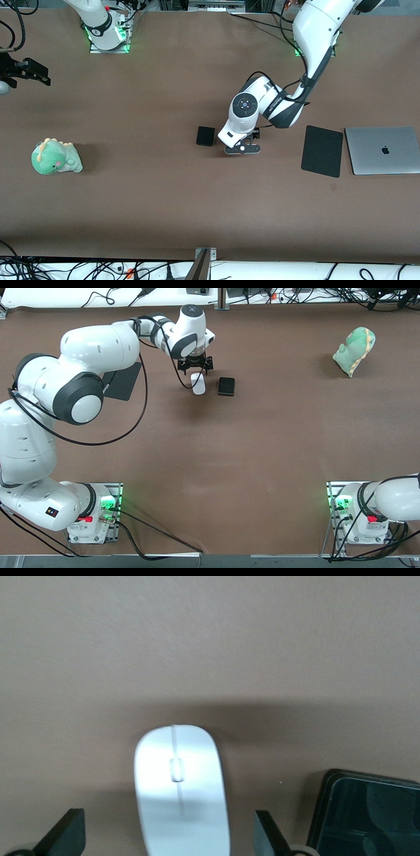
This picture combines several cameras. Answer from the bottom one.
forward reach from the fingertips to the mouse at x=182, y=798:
3.0 cm
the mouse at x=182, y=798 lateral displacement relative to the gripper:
0.6 cm to the right
